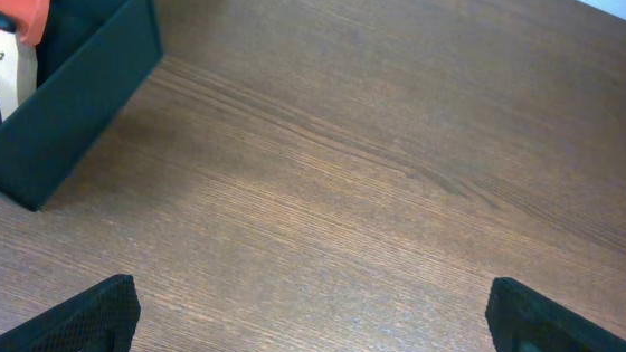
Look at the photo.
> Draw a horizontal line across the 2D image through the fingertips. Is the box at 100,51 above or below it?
Above.
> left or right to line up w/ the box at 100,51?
Left.
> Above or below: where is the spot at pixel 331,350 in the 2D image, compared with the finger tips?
Below.
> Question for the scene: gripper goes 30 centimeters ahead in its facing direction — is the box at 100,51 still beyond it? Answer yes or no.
No.
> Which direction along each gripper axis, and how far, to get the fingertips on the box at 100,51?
Left 15.9 centimeters, up 3.5 centimeters and forward 20.4 centimeters.
